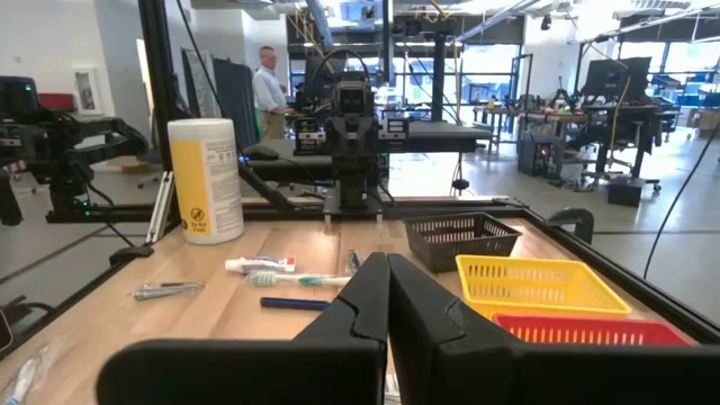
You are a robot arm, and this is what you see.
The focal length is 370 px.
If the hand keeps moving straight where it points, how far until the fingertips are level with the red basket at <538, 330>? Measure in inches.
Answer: 6.9 inches
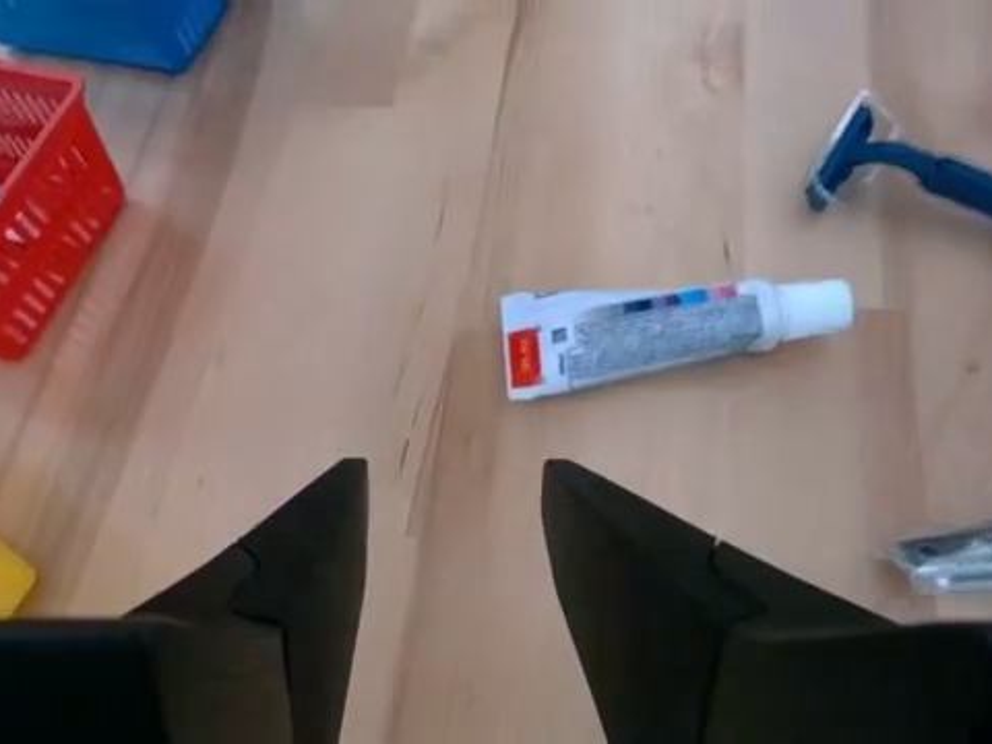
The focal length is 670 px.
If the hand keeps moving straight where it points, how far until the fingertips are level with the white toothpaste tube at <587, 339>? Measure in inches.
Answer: 4.1 inches
